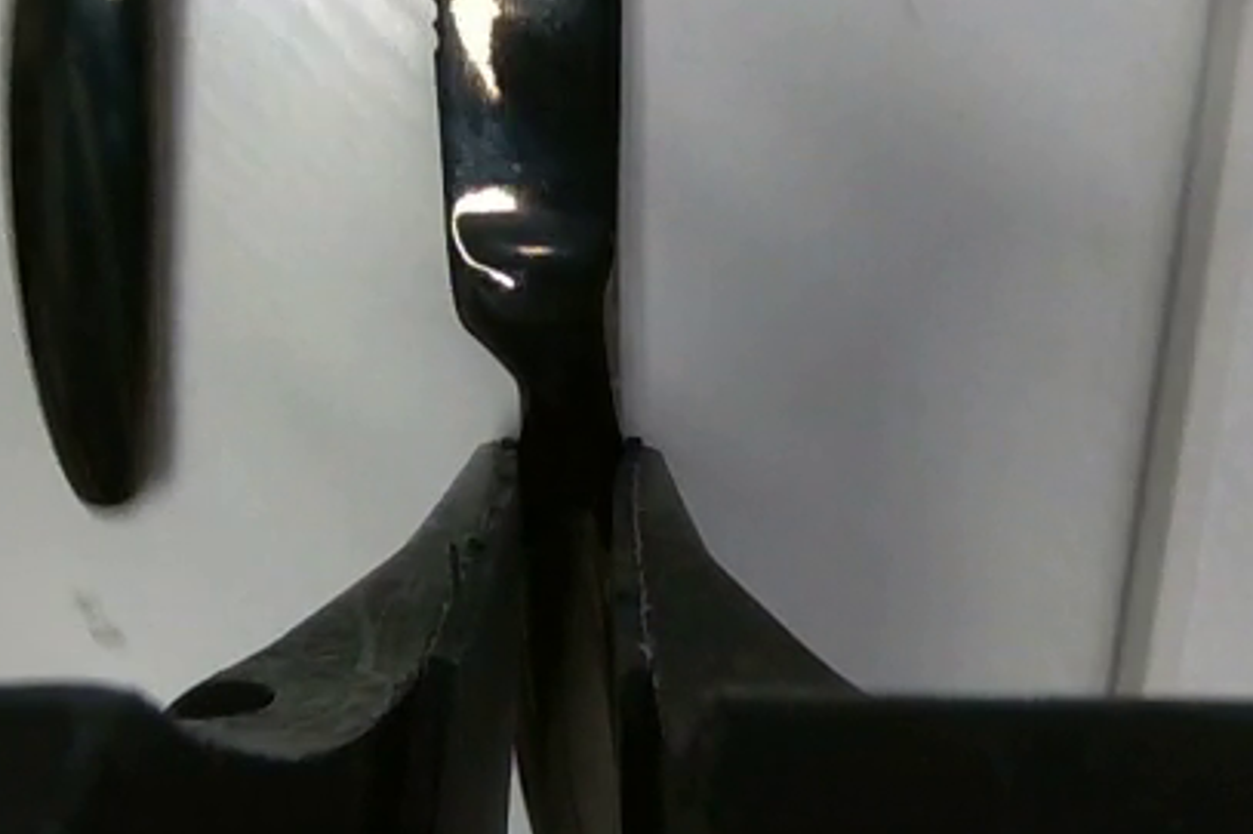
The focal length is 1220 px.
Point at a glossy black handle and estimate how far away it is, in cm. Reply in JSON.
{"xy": [81, 124], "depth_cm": 12.7}
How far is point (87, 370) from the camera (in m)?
0.141
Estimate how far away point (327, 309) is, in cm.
14.2
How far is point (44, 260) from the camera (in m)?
0.134
